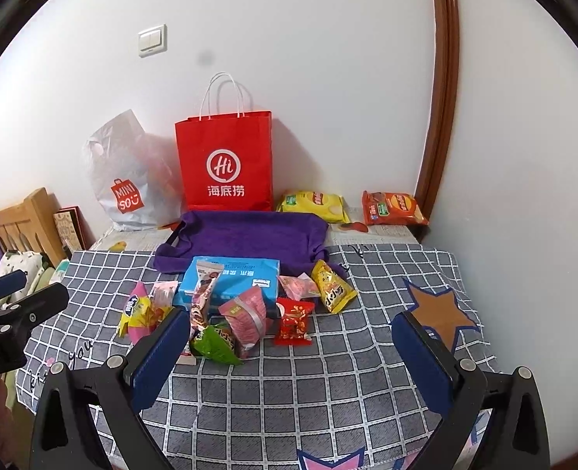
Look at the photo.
Question: Estimate how far from the lens the blue box is. (Unit: cm) Round it. Digits only.
Answer: 35

Question: Check whether the camera can see a green packet.
Answer: Yes.

Question: Distance from camera to pixel (296, 235) minus distance to the yellow packet at (331, 288): what is it? (Unit: cm) Round it. Digits only.
Answer: 19

Question: Estimate the distance between the camera and pixel (356, 200). (Unit: cm) Round it. Digits only.
Answer: 71

Question: Compare pixel (471, 206) with pixel (308, 365): which one is closer to the camera?
Answer: pixel (308, 365)

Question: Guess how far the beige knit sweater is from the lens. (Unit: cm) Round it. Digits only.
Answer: Not in frame.

Question: Tell me the distance between the camera and the small red packet at (294, 323). (Unit: cm) Round it. Digits only.
Answer: 32

